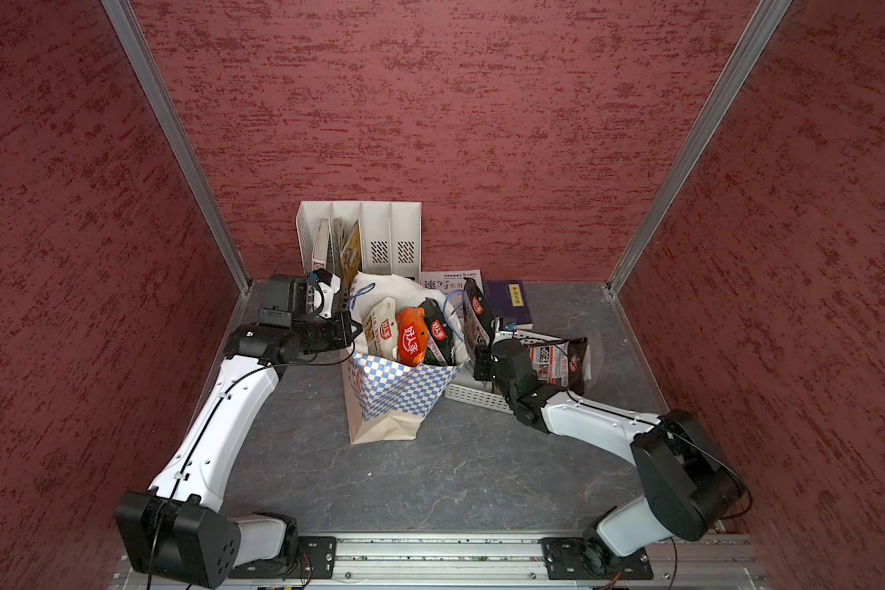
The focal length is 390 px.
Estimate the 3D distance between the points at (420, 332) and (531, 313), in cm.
45.6
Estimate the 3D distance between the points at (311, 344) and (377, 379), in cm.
14.4
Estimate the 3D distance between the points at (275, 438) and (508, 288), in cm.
78.8
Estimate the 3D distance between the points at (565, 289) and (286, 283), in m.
0.94
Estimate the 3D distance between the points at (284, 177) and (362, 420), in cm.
64.9
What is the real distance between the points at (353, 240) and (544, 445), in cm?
69.7
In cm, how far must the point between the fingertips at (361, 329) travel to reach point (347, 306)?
5.3
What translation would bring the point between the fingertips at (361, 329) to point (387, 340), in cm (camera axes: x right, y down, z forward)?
4.7, 2.6, 5.9
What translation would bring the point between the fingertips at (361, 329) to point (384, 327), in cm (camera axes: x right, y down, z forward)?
3.9, -0.3, 8.1
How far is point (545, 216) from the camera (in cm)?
108.8
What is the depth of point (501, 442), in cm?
91.0
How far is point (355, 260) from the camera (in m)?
1.10
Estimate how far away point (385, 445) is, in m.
0.90
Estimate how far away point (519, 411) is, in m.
0.68
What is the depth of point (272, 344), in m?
0.52
